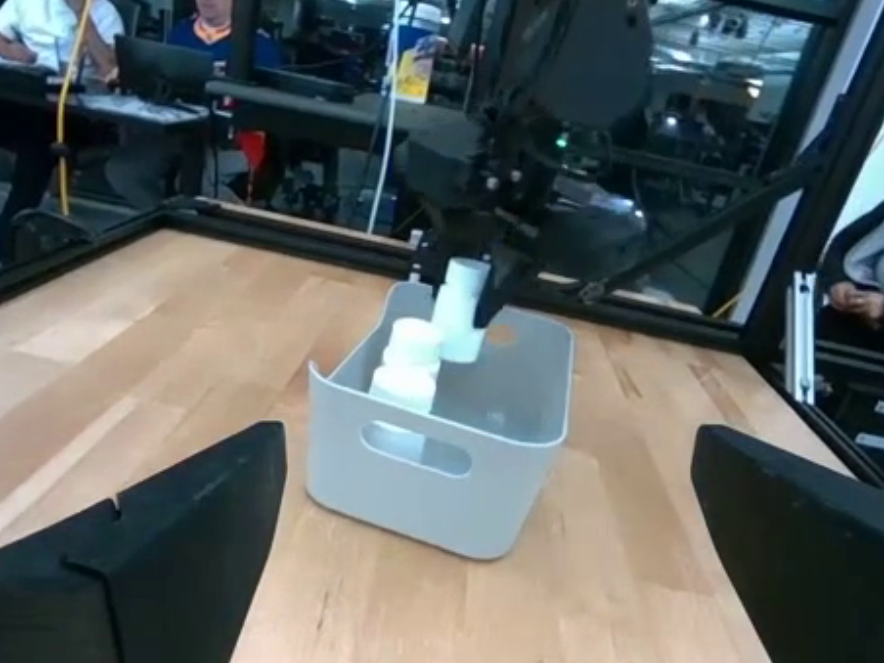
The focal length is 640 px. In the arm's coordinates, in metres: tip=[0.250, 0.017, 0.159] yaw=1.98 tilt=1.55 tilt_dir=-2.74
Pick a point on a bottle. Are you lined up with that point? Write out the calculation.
Bottle: at (464, 308)
Spot straight below the gripper: below the picture
Offset right in the picture ≈ 0.039 m
Offset up in the picture ≈ 0.316 m
Picture right, in the arm's axes = (cos(yaw), sin(yaw)) = (cos(1.98), sin(1.98)) = (-0.398, 0.917)
Picture up, in the arm's axes = (-sin(yaw), cos(yaw)) = (-0.917, -0.398)
Move = offset right · picture right + offset up · picture up = 0.039 · (-0.398, 0.917) + 0.316 · (-0.917, -0.398) = (-0.305, -0.090) m
Goal = tip + move = (0.250, 0.017) + (-0.305, -0.090) = (-0.055, -0.073) m
Length of the move = √((-0.305)² + (-0.090)²) = 0.318 m
Lined up (within 0.02 m)? 0.318 ≥ 0.02, so no
